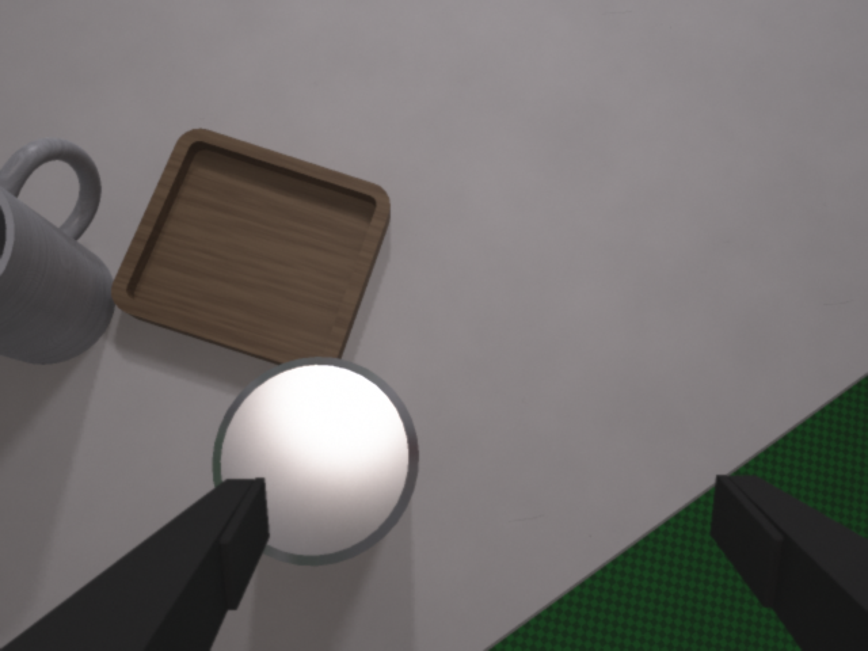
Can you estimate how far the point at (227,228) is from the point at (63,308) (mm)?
91 millimetres
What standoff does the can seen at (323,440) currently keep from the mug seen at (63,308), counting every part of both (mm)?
105 millimetres
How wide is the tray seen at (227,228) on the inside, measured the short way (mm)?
94 millimetres
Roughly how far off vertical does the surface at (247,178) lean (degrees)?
90°
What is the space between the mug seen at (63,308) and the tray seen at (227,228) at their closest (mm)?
4 millimetres
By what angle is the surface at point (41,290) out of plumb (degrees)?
0°
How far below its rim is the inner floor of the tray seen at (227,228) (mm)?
10 millimetres
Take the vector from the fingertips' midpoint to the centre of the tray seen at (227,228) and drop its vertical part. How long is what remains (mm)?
153 millimetres
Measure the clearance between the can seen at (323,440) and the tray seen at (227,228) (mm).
9 millimetres
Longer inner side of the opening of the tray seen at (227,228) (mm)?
107 millimetres
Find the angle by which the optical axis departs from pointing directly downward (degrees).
13°
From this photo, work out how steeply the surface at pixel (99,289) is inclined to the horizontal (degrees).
90°
